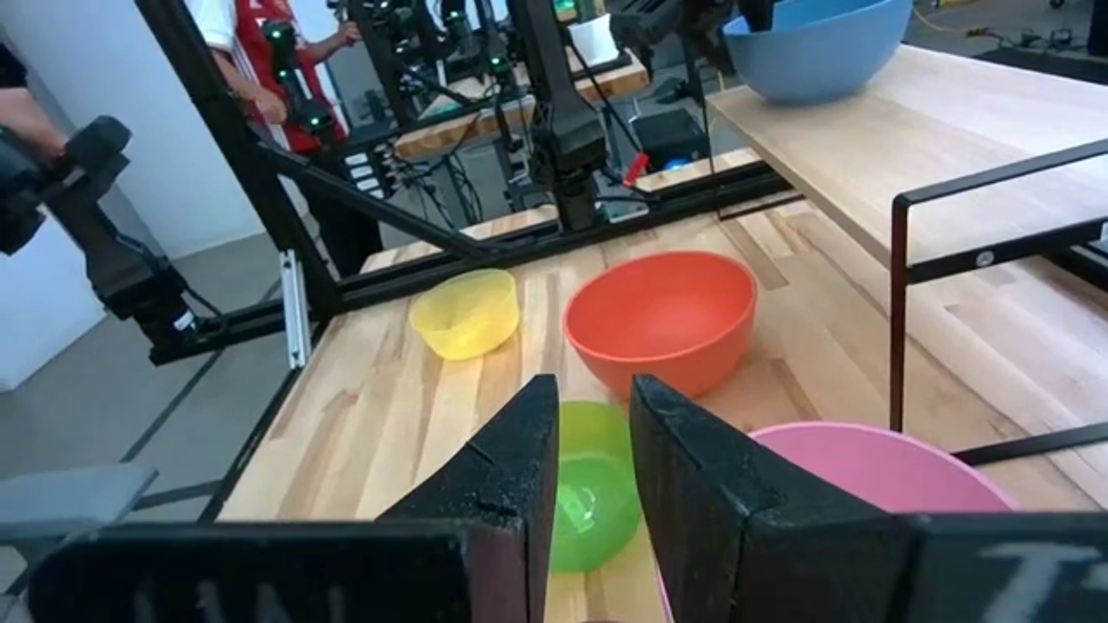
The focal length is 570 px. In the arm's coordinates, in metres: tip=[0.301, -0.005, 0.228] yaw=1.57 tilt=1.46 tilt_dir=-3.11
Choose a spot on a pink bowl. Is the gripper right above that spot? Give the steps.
Pink bowl: pixel (897, 473)
Spot straight below the gripper: below the picture
Gap right in the picture ≈ 0.116 m
Gap up in the picture ≈ 0.116 m
Picture right, in the arm's axes = (cos(yaw), sin(yaw)) = (cos(1.57), sin(1.57)) = (0.001, 1.000)
Picture up, in the arm's axes = (-sin(yaw), cos(yaw)) = (-1.000, 0.001)
Move = gap right × picture right + gap up × picture up = 0.116 × (0.001, 1.000) + 0.116 × (-1.000, 0.001) = (-0.116, 0.116) m
New position = tip + move = (0.301, -0.005) + (-0.116, 0.116) = (0.185, 0.111) m
Length of the move = √((-0.116)² + 0.116²) = 0.164 m
Lined up (within 0.02 m)? 0.164 ≥ 0.02, so no
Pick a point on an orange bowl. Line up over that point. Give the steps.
Orange bowl: pixel (660, 317)
Spot straight below the gripper: below the picture
Gap right in the picture ≈ 0.038 m
Gap up in the picture ≈ 0.353 m
Picture right, in the arm's axes = (cos(yaw), sin(yaw)) = (cos(1.57), sin(1.57)) = (0.001, 1.000)
Picture up, in the arm's axes = (-sin(yaw), cos(yaw)) = (-1.000, 0.001)
Move = gap right × picture right + gap up × picture up = 0.038 × (0.001, 1.000) + 0.353 × (-1.000, 0.001) = (-0.353, 0.038) m
New position = tip + move = (0.301, -0.005) + (-0.353, 0.038) = (-0.052, 0.033) m
Length of the move = √((-0.353)² + 0.038²) = 0.355 m
Lined up before the move (within 0.02 m)? 0.355 ≥ 0.02, so no
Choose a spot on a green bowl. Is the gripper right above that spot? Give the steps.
Green bowl: pixel (598, 513)
Spot straight below the gripper: below the picture
Gap right in the picture ≈ -0.041 m
Gap up in the picture ≈ 0.182 m
Picture right, in the arm's axes = (cos(yaw), sin(yaw)) = (cos(1.57), sin(1.57)) = (0.001, 1.000)
Picture up, in the arm's axes = (-sin(yaw), cos(yaw)) = (-1.000, 0.001)
Move = gap right × picture right + gap up × picture up = -0.041 × (0.001, 1.000) + 0.182 × (-1.000, 0.001) = (-0.182, -0.041) m
New position = tip + move = (0.301, -0.005) + (-0.182, -0.041) = (0.119, -0.046) m
Length of the move = √((-0.182)² + (-0.041)²) = 0.187 m
Lined up (within 0.02 m)? 0.187 ≥ 0.02, so no
